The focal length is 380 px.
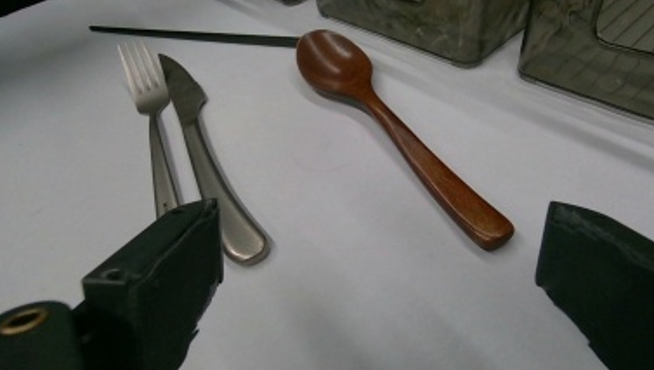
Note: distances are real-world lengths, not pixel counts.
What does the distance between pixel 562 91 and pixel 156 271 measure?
0.212 m

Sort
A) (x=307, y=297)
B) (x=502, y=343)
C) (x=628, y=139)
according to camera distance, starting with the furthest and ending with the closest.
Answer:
(x=628, y=139) > (x=307, y=297) > (x=502, y=343)

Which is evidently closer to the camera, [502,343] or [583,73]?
[502,343]

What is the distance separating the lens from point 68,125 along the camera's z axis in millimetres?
268

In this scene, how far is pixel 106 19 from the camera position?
396 millimetres

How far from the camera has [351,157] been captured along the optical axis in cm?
18.7

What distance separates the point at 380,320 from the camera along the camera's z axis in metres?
0.131

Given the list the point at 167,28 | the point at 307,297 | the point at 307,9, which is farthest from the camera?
the point at 167,28

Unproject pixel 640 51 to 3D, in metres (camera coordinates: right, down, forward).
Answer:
(0.139, -0.059, 0.160)

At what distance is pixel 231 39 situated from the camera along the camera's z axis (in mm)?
306

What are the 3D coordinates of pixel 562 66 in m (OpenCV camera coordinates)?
(0.121, -0.060, 0.188)

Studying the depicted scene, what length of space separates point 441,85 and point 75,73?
11.81 inches

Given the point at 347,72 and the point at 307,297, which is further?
the point at 347,72

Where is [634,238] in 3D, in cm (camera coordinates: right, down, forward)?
(5.9, 1.0, 6.9)

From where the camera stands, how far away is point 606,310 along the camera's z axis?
7.1 centimetres

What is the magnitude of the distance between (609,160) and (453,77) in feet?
0.305

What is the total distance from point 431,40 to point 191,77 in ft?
0.548

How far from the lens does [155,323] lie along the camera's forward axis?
61mm

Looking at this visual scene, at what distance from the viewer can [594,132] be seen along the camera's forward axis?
170mm

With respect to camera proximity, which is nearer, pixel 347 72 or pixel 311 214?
pixel 311 214

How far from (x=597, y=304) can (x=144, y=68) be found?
29.9 cm

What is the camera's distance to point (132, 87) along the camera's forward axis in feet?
0.892

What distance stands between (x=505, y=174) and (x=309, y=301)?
0.329 ft
